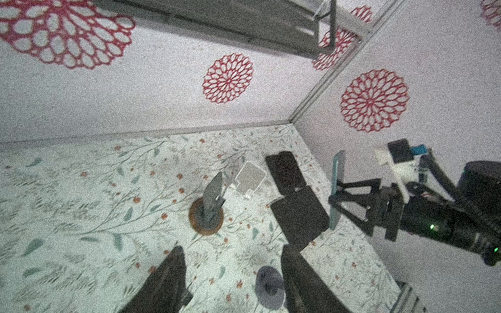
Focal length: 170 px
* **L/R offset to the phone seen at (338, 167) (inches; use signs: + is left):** -8.3
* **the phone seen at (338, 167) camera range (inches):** 13.7
